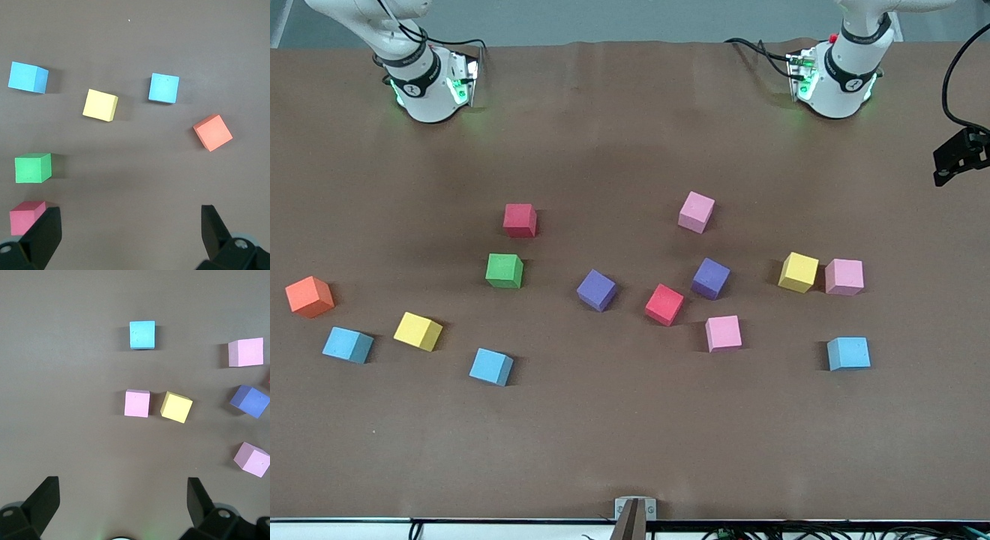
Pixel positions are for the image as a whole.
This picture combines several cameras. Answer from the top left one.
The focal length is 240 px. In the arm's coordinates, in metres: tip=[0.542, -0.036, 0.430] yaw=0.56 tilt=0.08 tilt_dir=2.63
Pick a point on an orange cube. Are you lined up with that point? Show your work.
Orange cube: at (213, 132)
Going straight down, the gripper lands at: (147, 138)
Gap right in the picture ≈ 0.148 m
Gap up in the picture ≈ 0.020 m
Picture right, in the arm's axes = (cos(yaw), sin(yaw)) = (cos(0.56), sin(0.56)) = (0.847, 0.531)
Picture up, in the arm's axes = (-sin(yaw), cos(yaw)) = (-0.531, 0.847)
Move = gap right * picture right + gap up * picture up = 0.148 * (0.847, 0.531) + 0.020 * (-0.531, 0.847) = (0.115, 0.096) m
New position = tip + move = (0.542, -0.036) + (0.115, 0.096) = (0.657, 0.060) m
Length of the move = sqrt(0.115^2 + 0.096^2) = 0.150 m
Lined up (within 0.02 m)? 0.150 >= 0.02, so no
